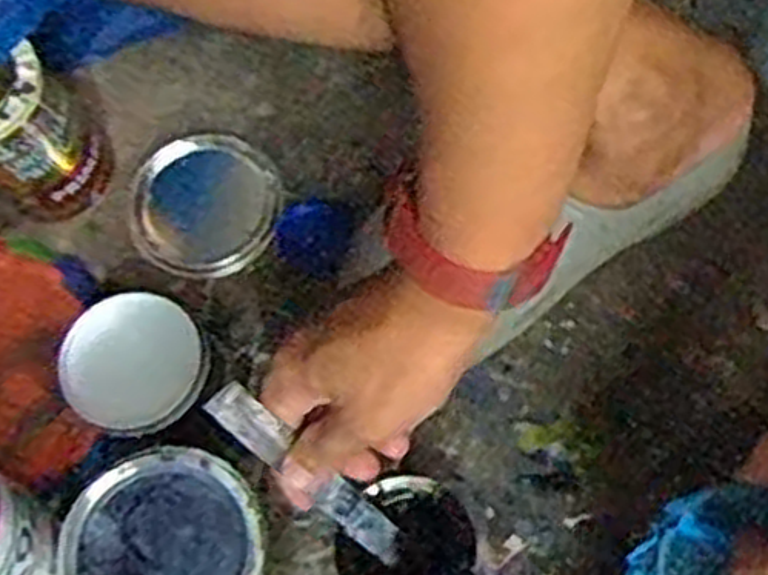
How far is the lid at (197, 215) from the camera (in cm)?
70.1
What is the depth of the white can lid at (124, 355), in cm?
58.9
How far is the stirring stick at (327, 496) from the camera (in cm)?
54.2
